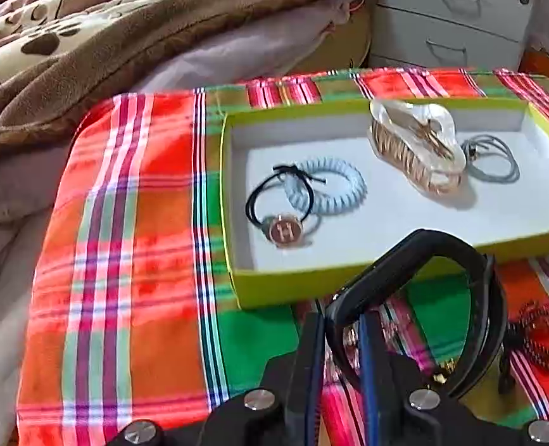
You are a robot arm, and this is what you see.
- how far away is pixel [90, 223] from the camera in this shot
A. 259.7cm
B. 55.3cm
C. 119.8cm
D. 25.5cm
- D
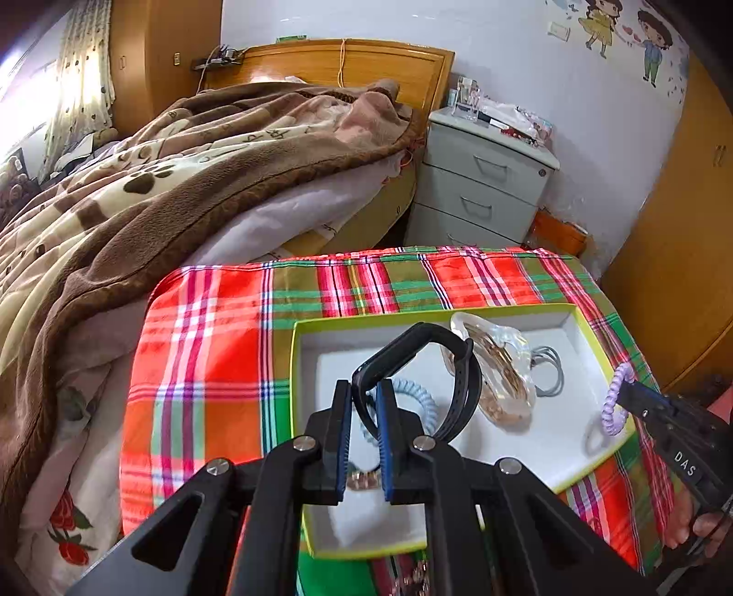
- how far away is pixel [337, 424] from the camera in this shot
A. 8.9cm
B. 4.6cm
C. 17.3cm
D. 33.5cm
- A
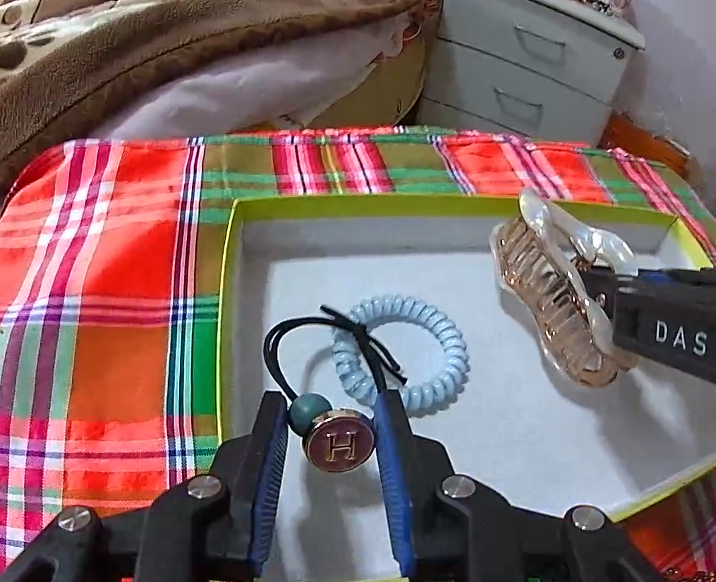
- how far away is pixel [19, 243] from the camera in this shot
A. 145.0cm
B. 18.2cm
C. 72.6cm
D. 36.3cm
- B
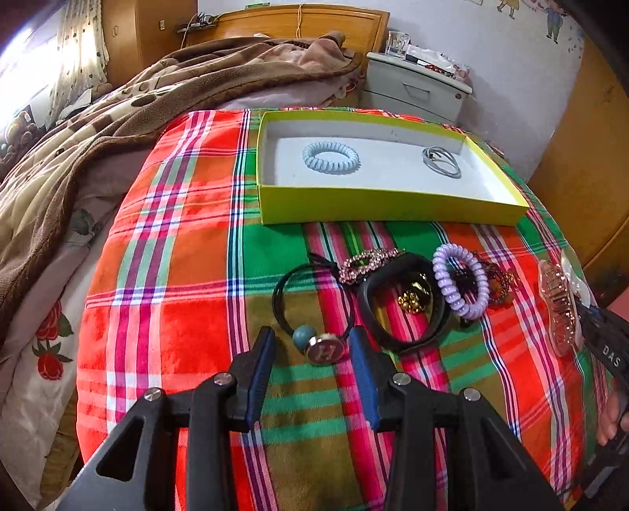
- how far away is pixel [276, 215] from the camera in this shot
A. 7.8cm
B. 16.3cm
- B
